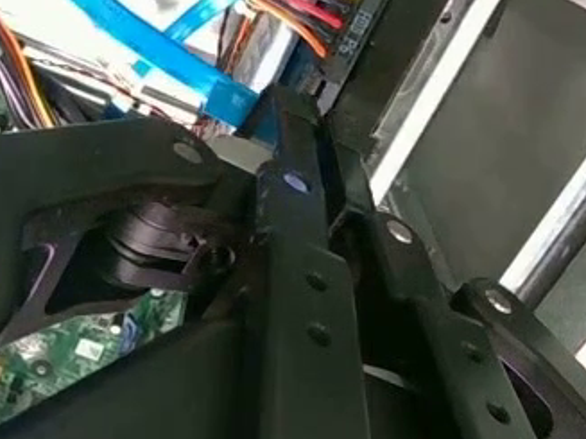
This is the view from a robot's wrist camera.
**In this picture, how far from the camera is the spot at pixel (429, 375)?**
I'd say 9.2 centimeters.

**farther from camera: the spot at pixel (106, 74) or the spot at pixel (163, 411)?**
The spot at pixel (106, 74), by depth.

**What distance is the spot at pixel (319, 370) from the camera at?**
About 7.7 centimeters.

